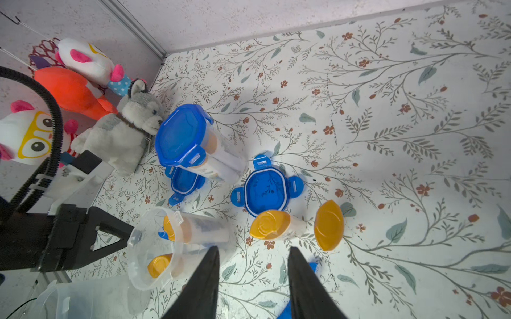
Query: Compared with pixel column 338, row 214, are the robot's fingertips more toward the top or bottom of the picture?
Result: The robot's fingertips are nearer the bottom of the picture than pixel column 338, row 214.
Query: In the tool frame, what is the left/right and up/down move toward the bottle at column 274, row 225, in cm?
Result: It's 1.9 centimeters to the right and 4.6 centimeters down.
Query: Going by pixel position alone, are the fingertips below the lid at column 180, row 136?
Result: Yes.
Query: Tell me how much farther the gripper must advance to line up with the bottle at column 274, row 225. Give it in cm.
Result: Around 6.6 centimeters to go.
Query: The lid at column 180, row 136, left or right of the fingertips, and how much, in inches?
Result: About 3.9 inches to the left, I think.
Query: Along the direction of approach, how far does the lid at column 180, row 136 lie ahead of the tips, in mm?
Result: The lid at column 180, row 136: 161 millimeters.
